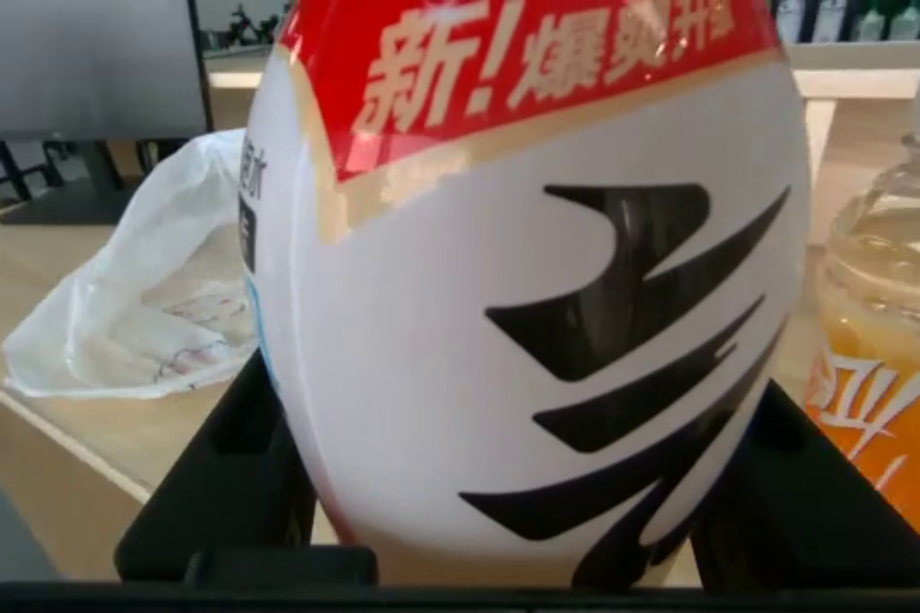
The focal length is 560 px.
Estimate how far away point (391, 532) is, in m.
0.073
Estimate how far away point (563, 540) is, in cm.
7.1
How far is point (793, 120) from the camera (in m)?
0.060
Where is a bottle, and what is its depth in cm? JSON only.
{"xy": [539, 290], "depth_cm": 5.7}
